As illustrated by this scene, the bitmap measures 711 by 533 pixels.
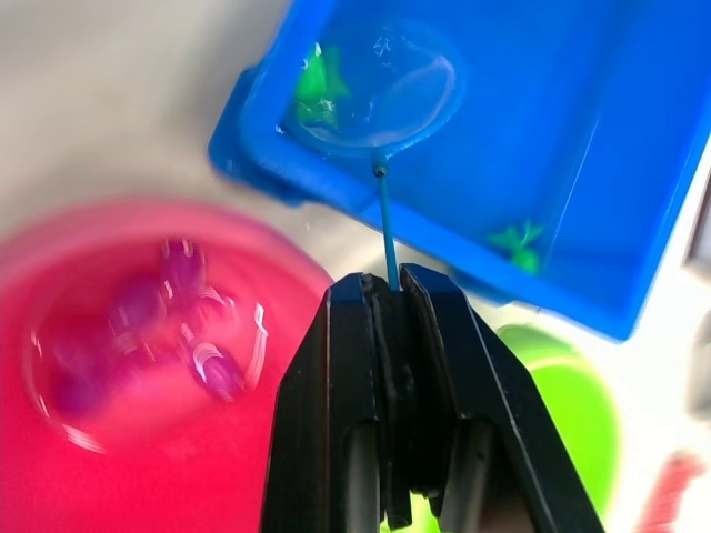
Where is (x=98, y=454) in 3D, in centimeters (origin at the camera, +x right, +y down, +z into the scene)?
(-10.0, 7.4, 16.6)

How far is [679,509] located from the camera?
1.270 ft

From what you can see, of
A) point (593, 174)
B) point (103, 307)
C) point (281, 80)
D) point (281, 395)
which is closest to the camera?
point (281, 395)

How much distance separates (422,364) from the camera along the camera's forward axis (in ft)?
0.22

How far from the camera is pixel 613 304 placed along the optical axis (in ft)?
0.67

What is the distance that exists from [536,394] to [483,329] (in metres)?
0.01

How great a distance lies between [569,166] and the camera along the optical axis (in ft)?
0.82

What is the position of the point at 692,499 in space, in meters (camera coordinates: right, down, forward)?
(0.302, 0.213, 0.388)

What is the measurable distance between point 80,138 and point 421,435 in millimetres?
173

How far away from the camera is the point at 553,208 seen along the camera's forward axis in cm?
24.9

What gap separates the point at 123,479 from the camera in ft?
0.56

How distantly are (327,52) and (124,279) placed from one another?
117 millimetres

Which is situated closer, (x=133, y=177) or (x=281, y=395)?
(x=281, y=395)

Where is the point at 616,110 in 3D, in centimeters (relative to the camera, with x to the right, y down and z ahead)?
(14.5, -8.5, 24.2)

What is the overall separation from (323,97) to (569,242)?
154 millimetres

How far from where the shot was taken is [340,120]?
174mm

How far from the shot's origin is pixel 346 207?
0.406 ft

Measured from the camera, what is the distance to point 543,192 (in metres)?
0.25

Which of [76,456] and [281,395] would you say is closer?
[281,395]

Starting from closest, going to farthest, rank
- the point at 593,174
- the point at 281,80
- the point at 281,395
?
the point at 281,395 → the point at 281,80 → the point at 593,174

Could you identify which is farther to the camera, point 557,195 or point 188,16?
point 557,195

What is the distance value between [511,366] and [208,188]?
0.16 m

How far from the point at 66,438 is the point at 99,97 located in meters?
0.13
